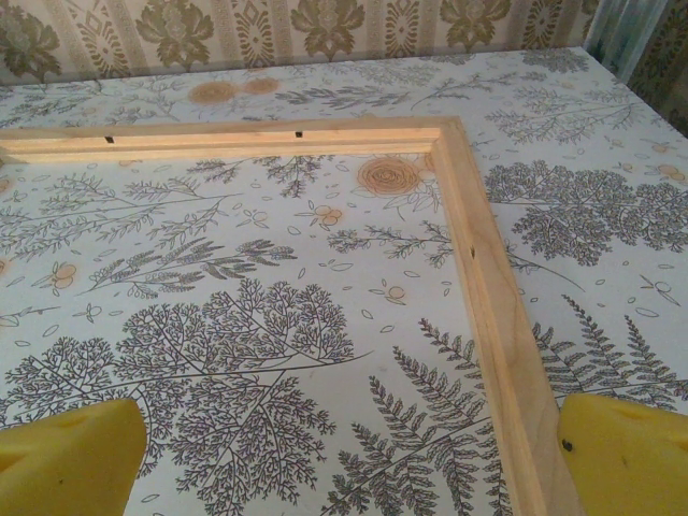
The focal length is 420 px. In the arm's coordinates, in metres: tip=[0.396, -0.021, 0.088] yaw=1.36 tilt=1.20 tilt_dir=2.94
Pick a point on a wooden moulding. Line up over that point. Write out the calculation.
Wooden moulding: at (524, 411)
Going straight down, the gripper lands at: (357, 503)
Error right in the picture ≈ 0.061 m
Error up in the picture ≈ 0.025 m
Picture right, in the arm's axes = (cos(yaw), sin(yaw)) = (cos(1.36), sin(1.36)) = (0.209, 0.978)
Picture up, in the arm's axes = (-sin(yaw), cos(yaw)) = (-0.978, 0.209)
Move = error right × picture right + error up × picture up = 0.061 × (0.209, 0.978) + 0.025 × (-0.978, 0.209) = (-0.012, 0.065) m
Target = tip + move = (0.396, -0.021) + (-0.012, 0.065) = (0.384, 0.044) m
Length of the move = √((-0.012)² + 0.065²) = 0.066 m
Already lined up (within 0.02 m)? 0.066 ≥ 0.02, so no
